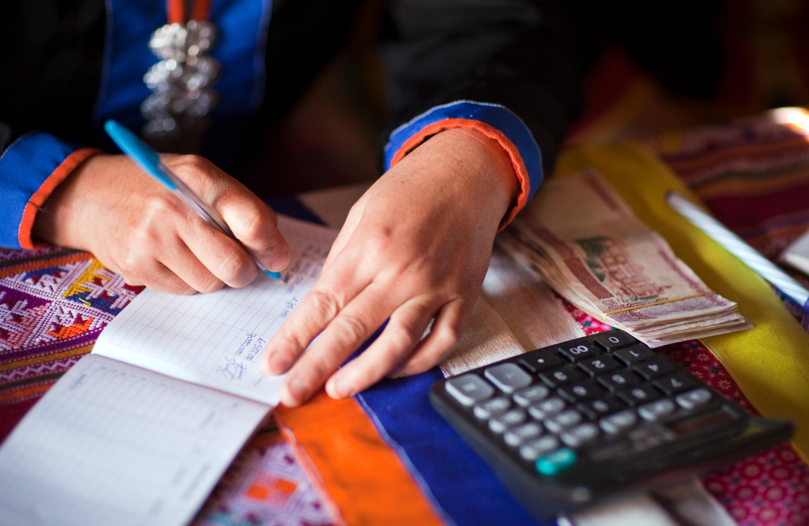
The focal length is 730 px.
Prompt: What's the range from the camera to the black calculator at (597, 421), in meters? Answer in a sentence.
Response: In this image, the depth of the black calculator at (597, 421) is roughly 0.335 m.

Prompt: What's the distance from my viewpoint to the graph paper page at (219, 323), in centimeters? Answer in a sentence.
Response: The range from the camera to the graph paper page at (219, 323) is 40.4 cm.

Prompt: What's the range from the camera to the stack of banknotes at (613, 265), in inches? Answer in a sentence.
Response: The z-distance from the camera to the stack of banknotes at (613, 265) is 18.1 in.

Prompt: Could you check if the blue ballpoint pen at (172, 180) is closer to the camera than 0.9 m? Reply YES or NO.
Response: YES

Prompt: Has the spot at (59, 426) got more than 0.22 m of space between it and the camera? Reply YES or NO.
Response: YES

